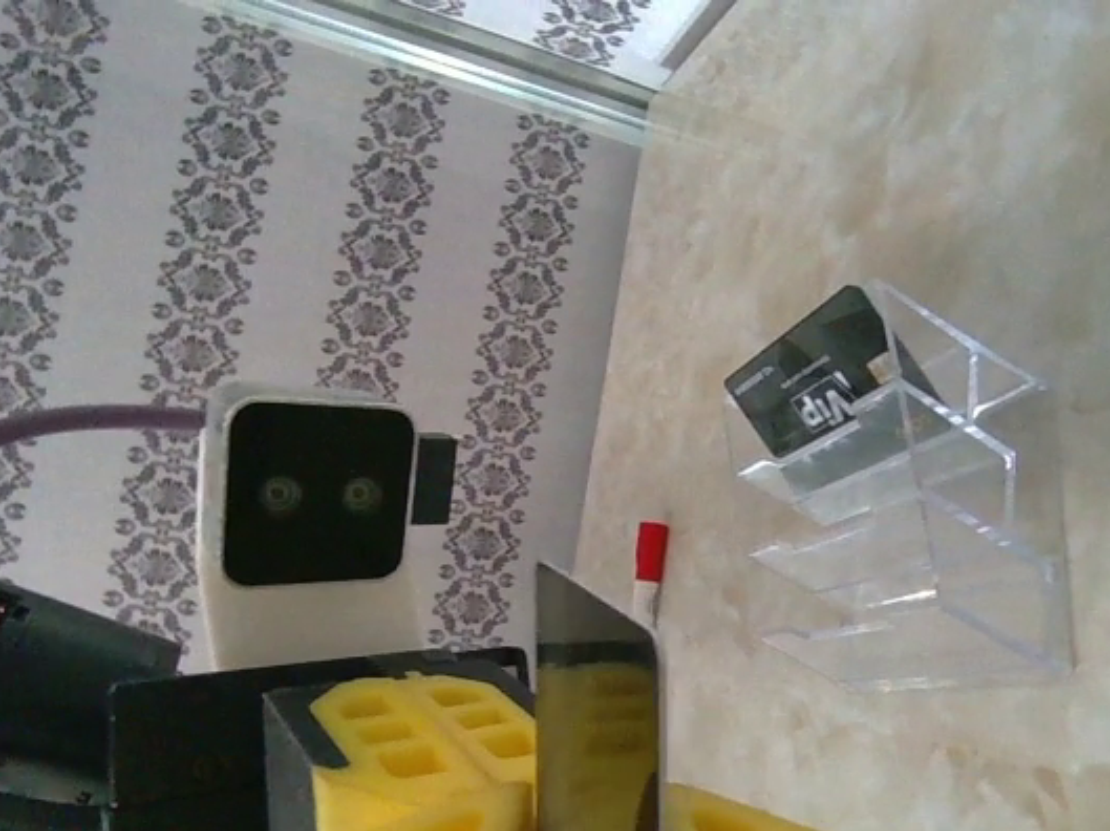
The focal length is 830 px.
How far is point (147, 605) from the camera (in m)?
0.672
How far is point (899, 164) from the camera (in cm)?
35.8
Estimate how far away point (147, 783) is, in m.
0.162
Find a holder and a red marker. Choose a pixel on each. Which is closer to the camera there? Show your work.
Holder: at (909, 550), depth ≈ 31.3 cm
Red marker: at (653, 534), depth ≈ 52.9 cm
Comparison: 31.3 < 52.9
Closer: holder
